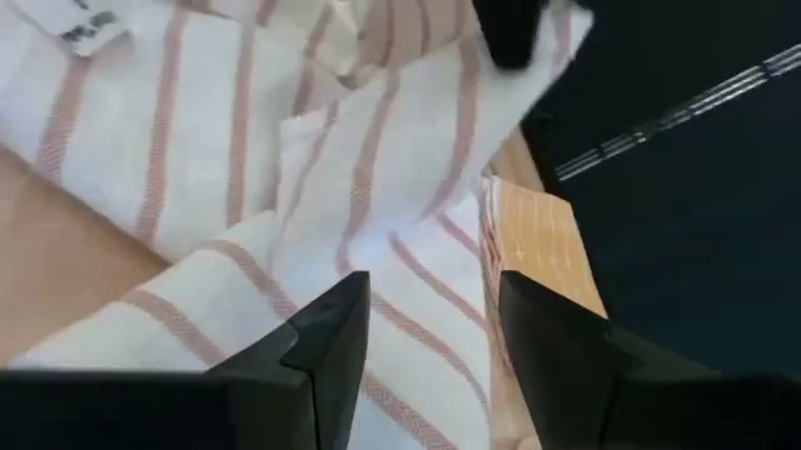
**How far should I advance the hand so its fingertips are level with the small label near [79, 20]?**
Around 8.4cm

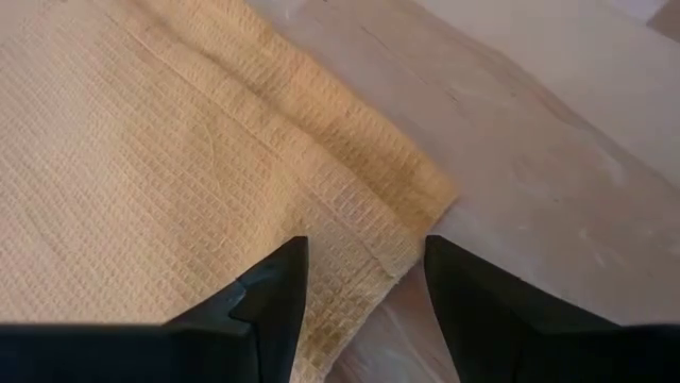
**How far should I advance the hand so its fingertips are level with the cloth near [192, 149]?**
Around 4.5cm

